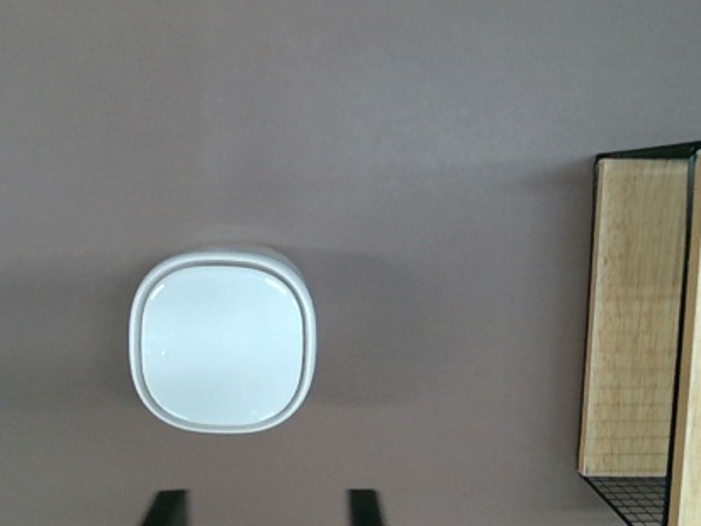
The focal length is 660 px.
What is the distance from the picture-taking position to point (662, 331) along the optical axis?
598 millimetres

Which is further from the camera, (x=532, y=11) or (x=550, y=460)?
(x=550, y=460)

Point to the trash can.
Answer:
(223, 341)

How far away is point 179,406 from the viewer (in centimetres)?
45.6

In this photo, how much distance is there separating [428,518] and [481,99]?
39.3 cm

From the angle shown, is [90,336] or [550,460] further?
[550,460]

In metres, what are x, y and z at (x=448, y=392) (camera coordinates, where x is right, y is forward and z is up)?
(0.091, 0.612, -0.121)

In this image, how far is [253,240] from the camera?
1.918 ft

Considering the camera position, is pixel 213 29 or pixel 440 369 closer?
pixel 213 29

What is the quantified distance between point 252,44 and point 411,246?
225 millimetres

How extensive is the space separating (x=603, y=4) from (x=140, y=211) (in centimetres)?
44.3

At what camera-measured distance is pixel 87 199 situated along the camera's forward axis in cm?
57.1

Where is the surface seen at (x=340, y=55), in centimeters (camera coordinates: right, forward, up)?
(-1.0, 57.2, 18.0)

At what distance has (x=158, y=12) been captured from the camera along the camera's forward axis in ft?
1.830

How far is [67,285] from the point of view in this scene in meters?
0.579

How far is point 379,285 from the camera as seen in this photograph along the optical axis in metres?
0.597

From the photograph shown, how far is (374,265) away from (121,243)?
22.8 cm

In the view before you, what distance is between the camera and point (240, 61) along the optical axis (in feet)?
1.860
